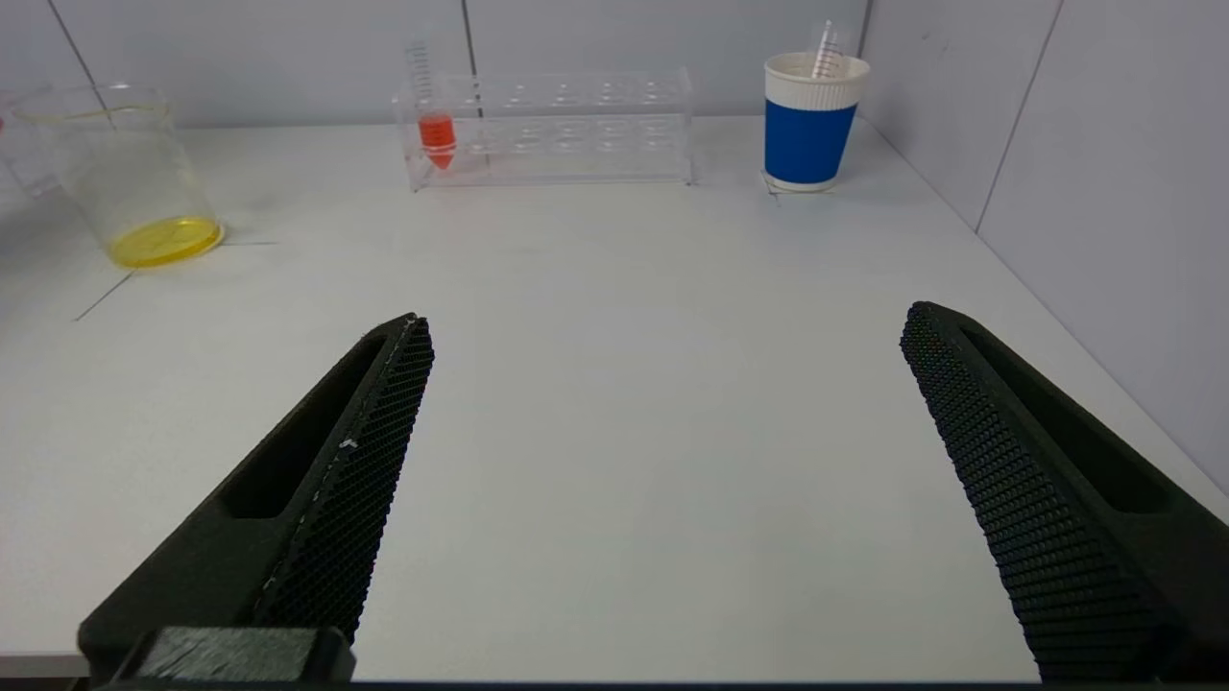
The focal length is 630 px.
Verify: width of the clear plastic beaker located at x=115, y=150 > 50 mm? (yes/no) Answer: Yes.
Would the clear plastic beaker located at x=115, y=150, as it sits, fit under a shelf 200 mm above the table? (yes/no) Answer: Yes.
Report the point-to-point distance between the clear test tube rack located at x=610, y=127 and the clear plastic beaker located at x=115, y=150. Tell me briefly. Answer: About 383 mm apart.
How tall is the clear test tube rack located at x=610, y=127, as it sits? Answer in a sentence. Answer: I'd say 32 mm.
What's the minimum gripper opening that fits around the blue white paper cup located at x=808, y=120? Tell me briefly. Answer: Around 64 mm, I'd say.
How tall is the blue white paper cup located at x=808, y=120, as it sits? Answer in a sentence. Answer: It's 90 mm tall.
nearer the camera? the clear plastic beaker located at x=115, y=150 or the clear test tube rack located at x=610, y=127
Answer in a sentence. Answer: The clear plastic beaker is the nearer one.
